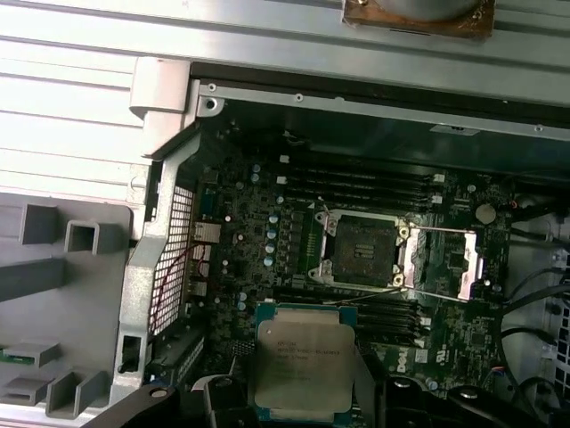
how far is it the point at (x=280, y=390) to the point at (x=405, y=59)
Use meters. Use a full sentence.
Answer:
The point at (x=280, y=390) and the point at (x=405, y=59) are 0.355 meters apart.
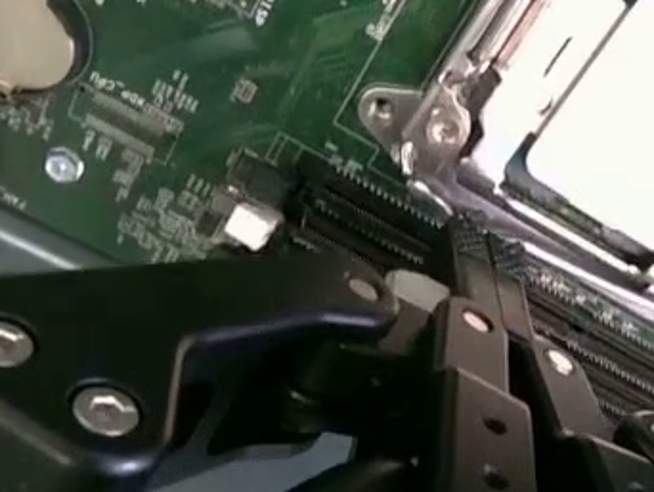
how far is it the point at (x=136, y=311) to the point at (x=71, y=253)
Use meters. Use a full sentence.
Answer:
The point at (x=136, y=311) and the point at (x=71, y=253) are 0.098 meters apart.
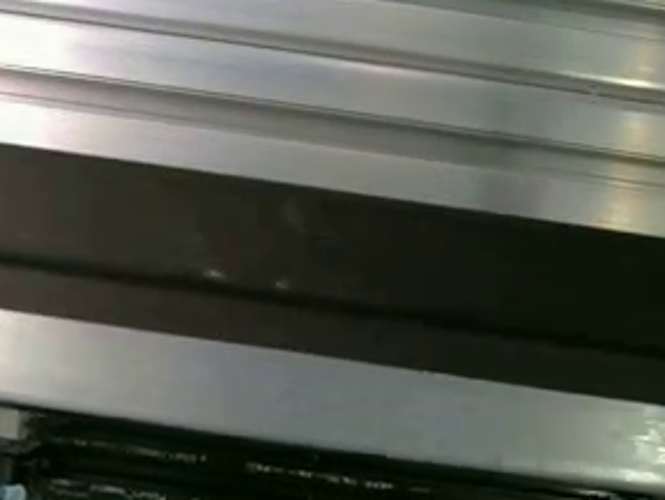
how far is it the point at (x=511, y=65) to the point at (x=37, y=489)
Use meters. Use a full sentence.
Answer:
The point at (x=511, y=65) and the point at (x=37, y=489) are 0.162 meters apart.
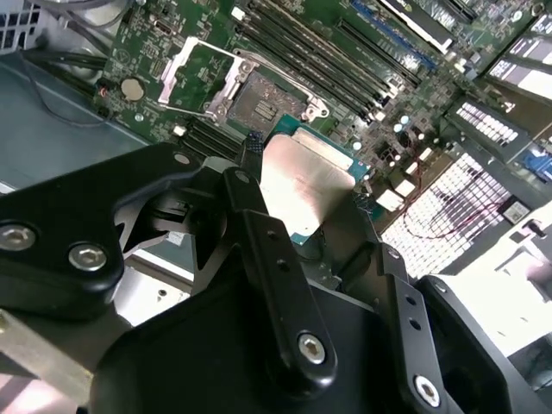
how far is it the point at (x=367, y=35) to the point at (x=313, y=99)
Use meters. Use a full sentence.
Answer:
The point at (x=367, y=35) and the point at (x=313, y=99) are 0.069 meters apart.
